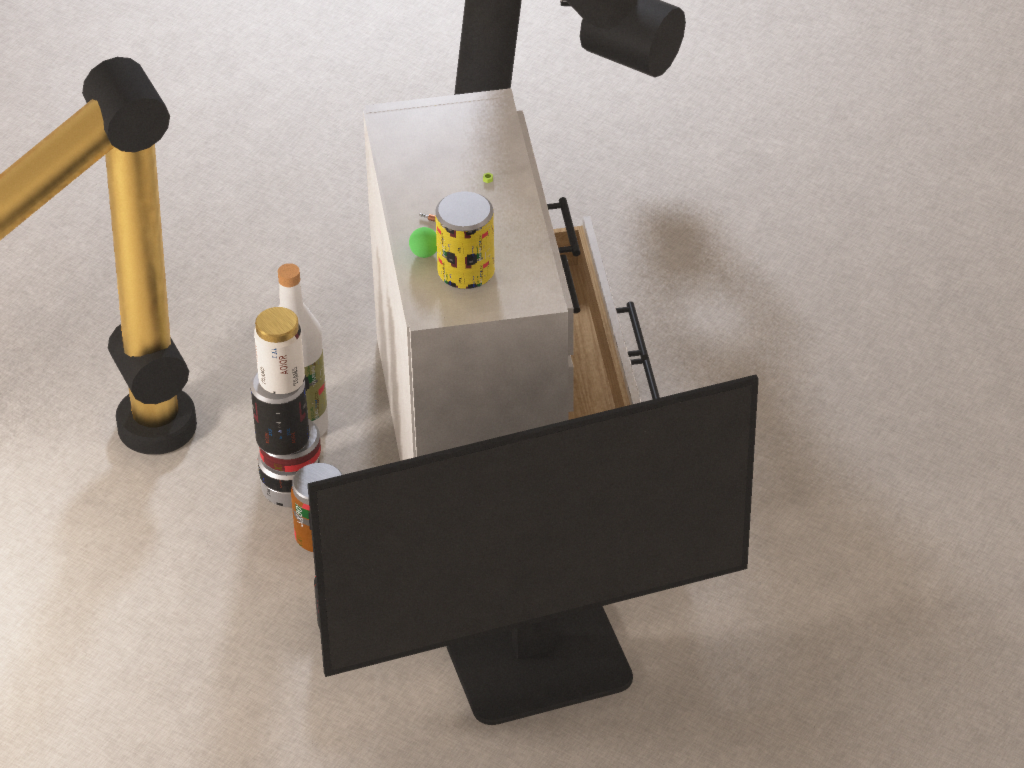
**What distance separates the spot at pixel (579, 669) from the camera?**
4.22 m

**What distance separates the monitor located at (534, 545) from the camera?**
4.06 m

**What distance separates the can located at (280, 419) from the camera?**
4.31 m

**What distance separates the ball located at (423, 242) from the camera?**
4.12 m

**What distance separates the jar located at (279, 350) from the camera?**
4.23 m

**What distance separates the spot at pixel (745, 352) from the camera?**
4.65 m

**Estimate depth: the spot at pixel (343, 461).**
4.50 m

